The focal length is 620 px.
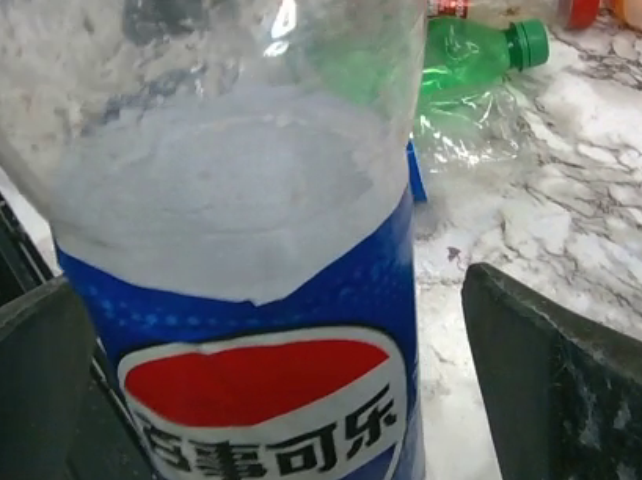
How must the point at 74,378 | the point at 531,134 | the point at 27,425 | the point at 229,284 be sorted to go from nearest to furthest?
the point at 229,284, the point at 27,425, the point at 74,378, the point at 531,134

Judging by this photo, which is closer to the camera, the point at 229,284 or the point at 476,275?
the point at 229,284

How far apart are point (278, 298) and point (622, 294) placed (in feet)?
1.022

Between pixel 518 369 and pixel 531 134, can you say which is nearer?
pixel 518 369

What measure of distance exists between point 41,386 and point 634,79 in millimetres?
401

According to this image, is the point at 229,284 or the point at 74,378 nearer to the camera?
the point at 229,284

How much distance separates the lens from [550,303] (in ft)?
0.377

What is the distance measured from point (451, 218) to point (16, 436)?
12.58 inches

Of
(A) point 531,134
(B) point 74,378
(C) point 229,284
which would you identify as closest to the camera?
(C) point 229,284

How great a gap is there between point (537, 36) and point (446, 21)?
57 mm

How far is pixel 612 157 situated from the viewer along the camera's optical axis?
37.9cm

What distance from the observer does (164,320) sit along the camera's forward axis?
0.301 ft

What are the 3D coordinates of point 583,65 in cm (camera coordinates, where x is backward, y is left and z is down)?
(-40.9, -17.6, -11.8)

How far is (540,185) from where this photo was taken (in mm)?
384

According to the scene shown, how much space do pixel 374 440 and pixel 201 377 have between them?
3.6 centimetres

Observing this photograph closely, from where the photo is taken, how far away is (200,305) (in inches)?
3.54

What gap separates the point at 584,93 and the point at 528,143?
0.052 meters

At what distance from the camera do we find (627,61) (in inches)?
15.79

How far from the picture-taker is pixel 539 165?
39.0 centimetres

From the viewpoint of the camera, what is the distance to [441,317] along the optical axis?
370mm

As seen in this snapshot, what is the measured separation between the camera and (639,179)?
14.55 inches

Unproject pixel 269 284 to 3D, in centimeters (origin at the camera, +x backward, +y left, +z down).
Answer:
(-8.9, 0.7, 0.6)

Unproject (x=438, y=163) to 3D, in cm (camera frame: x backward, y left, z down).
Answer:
(-40.9, -7.8, -5.1)
